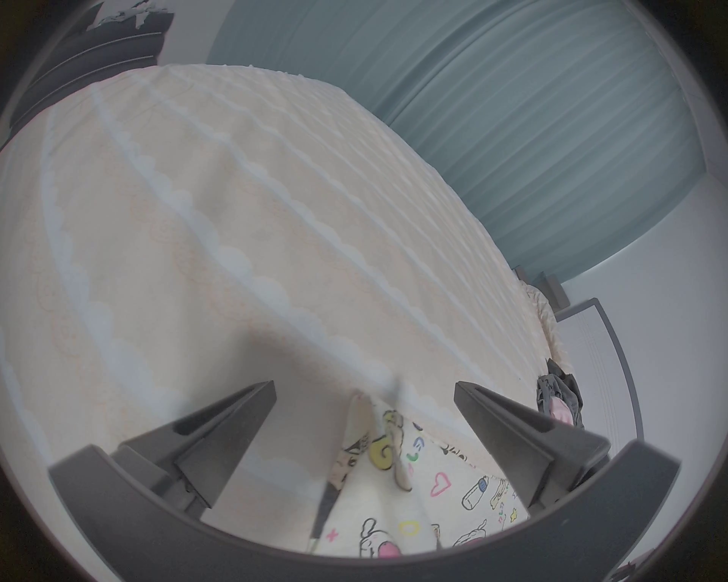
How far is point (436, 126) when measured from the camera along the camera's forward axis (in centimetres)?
83.7

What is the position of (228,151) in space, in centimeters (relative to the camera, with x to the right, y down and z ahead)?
(-11.8, -12.3, 12.9)

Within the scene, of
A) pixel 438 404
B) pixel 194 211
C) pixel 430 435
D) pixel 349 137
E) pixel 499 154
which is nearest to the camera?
pixel 194 211

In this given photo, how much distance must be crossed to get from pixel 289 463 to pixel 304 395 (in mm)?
36

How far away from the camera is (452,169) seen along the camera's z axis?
0.97 meters

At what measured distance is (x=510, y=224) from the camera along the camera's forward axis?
1.07 m

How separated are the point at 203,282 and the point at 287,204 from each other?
3.65 inches

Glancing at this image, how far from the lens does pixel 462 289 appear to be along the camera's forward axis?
0.29 m

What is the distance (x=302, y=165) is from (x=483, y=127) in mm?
1182

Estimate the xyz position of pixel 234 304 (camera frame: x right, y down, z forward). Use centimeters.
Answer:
(-6.7, 0.7, 9.2)

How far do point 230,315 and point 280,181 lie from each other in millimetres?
127

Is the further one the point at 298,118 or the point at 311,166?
the point at 298,118

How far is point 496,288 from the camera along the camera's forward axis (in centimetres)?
46.1

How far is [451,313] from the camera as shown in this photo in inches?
9.08

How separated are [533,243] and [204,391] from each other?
1.67m

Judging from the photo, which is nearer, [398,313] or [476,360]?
[398,313]

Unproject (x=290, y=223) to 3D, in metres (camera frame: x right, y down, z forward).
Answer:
(-0.055, -0.051, 0.140)

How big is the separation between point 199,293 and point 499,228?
1489mm

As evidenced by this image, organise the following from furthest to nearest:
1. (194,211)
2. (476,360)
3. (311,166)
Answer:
1. (476,360)
2. (311,166)
3. (194,211)

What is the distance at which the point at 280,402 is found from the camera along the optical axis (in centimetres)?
8.5

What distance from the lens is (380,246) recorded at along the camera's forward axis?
0.20 m

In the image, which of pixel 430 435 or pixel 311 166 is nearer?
pixel 430 435

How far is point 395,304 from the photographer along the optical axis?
17.1 centimetres
